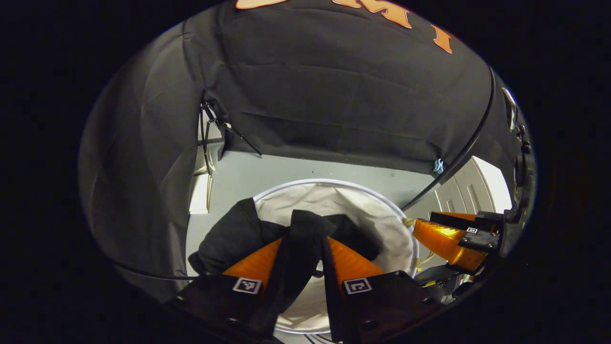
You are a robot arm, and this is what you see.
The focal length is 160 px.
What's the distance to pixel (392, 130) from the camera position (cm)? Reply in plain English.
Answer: The camera sees pixel (392, 130) at a depth of 67.4 centimeters.
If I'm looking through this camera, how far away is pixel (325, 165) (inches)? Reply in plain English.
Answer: Pixel (325, 165) has a depth from the camera of 35.1 inches.
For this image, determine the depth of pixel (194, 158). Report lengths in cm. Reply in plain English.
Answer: Pixel (194, 158) has a depth from the camera of 65.3 centimeters.
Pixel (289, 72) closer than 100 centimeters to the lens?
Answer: Yes.
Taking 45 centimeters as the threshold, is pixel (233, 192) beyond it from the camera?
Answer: Yes.
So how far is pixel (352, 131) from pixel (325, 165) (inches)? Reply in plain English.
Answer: The distance of pixel (352, 131) from pixel (325, 165) is about 11.0 inches.
